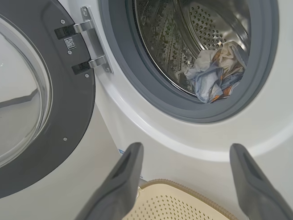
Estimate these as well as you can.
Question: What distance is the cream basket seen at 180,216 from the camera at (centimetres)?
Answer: ~52.4 cm

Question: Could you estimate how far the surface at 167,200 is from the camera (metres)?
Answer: ~0.527 m

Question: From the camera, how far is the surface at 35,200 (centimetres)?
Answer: ~78.9 cm

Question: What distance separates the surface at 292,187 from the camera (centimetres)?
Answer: ~31.1 cm

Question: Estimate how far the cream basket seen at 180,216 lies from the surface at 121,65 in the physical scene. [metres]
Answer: ~0.386 m

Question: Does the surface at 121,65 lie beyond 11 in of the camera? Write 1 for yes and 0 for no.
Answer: 1

